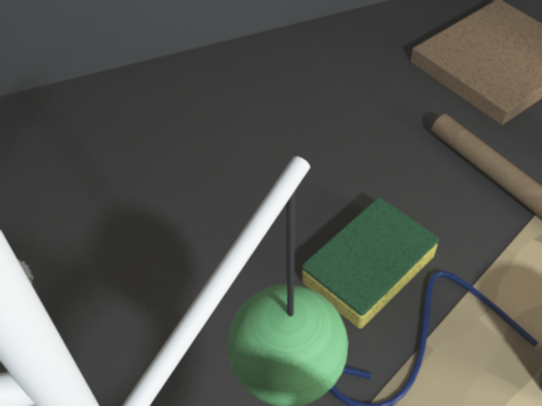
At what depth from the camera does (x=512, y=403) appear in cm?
56.6

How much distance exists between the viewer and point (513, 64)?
80.1 cm

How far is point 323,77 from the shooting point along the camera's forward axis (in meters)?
0.827

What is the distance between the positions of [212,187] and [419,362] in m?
0.280

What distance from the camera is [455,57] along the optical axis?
0.811 meters

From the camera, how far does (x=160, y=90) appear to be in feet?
2.689

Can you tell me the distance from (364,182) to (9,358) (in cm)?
59.0

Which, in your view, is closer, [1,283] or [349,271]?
[1,283]

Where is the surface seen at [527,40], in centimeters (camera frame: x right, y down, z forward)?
(31.1, -19.8, 82.8)

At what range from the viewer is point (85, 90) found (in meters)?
0.821

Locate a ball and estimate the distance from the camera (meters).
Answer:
[287,346], 0.348 meters

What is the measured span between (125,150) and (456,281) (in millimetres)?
379

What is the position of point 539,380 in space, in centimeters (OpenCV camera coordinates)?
(22.7, 15.0, 57.6)

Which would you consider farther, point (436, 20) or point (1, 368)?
point (436, 20)

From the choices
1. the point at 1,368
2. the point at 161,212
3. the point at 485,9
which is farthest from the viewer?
the point at 485,9

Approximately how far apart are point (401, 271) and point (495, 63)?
0.326 metres

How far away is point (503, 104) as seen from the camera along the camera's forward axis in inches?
29.90

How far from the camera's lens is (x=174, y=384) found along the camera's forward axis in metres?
0.585
